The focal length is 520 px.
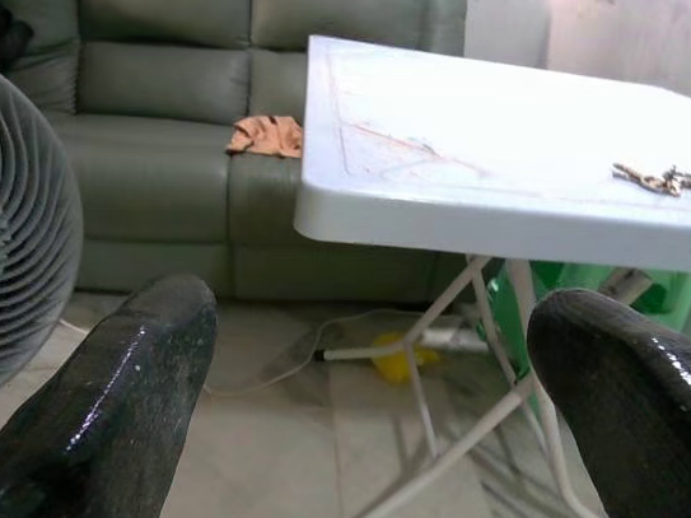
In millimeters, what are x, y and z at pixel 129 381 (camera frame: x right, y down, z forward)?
(-27, 15, 64)

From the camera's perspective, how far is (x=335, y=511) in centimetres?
95.1

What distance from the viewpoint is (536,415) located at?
3.949 ft

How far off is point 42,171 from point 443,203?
299 mm

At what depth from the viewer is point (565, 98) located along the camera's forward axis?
0.83 m

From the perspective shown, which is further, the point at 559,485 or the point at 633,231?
the point at 559,485

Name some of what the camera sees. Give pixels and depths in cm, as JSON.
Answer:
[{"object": "orange cloth", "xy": [266, 135], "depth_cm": 129.8}, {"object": "keys", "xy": [667, 182], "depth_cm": 49.5}]

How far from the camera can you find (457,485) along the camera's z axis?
1030 mm

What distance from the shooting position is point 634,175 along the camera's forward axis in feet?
1.64

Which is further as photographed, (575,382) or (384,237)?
(384,237)

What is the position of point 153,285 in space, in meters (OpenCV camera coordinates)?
(-0.033, 0.005, 0.089)

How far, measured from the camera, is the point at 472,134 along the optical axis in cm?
56.8

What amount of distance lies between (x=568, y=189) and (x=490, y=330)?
79.2cm

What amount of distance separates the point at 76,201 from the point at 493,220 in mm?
319

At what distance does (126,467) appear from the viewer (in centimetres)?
6.3

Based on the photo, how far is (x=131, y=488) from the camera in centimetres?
6.5

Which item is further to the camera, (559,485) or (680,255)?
(559,485)

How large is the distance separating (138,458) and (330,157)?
0.39 meters
